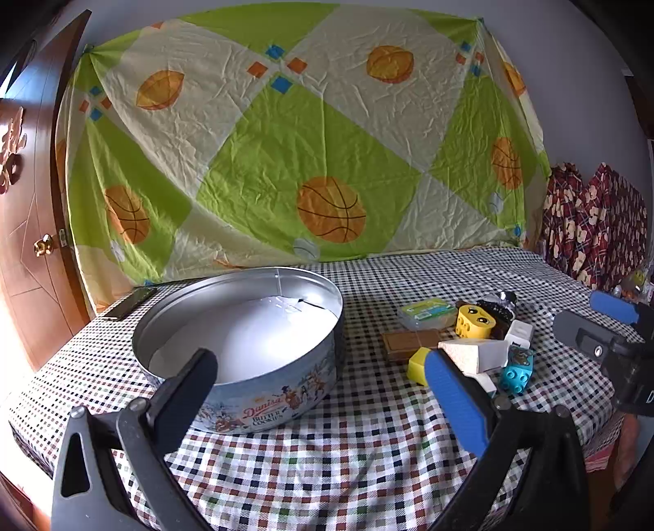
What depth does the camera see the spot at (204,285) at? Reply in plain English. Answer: The range from the camera to the spot at (204,285) is 15.0 in.
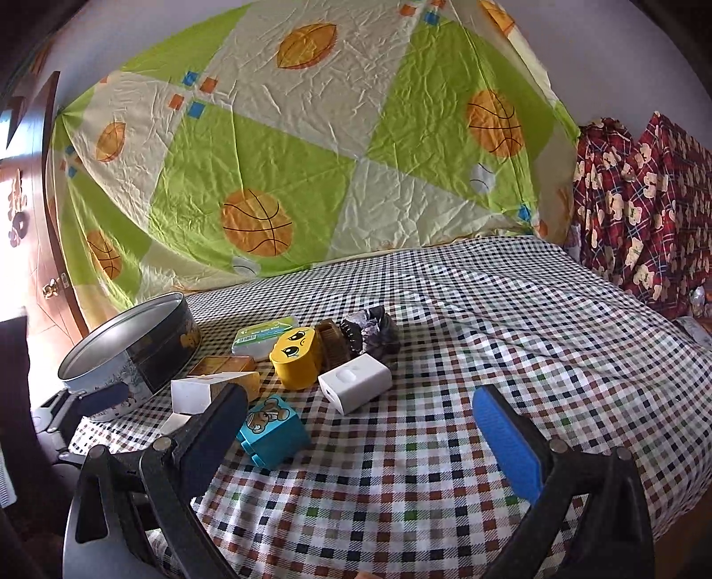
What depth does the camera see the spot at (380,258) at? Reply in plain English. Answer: The range from the camera to the spot at (380,258) is 21.7 in.
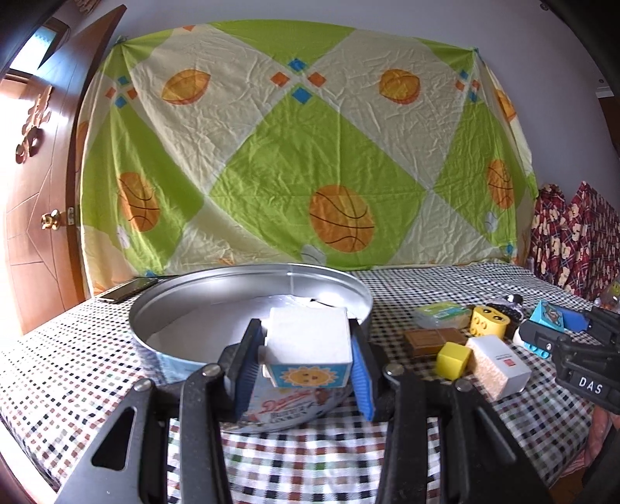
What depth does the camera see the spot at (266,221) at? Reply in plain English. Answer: The range from the camera to the spot at (266,221) is 21.0 in.
